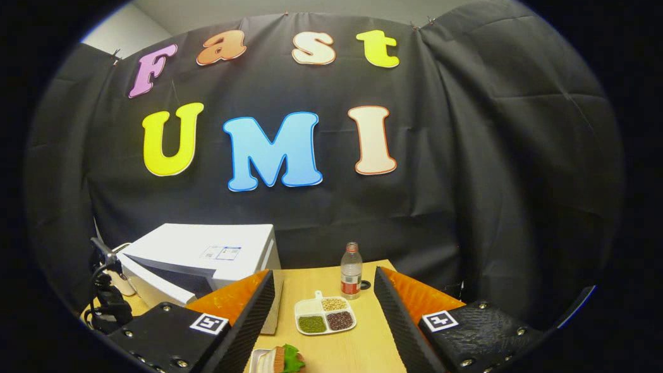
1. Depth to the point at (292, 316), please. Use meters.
0.439
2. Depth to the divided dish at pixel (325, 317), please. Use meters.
0.424
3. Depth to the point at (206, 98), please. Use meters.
0.594
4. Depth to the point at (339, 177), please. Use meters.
0.738
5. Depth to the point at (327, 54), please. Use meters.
0.669
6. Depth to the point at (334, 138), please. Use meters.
0.719
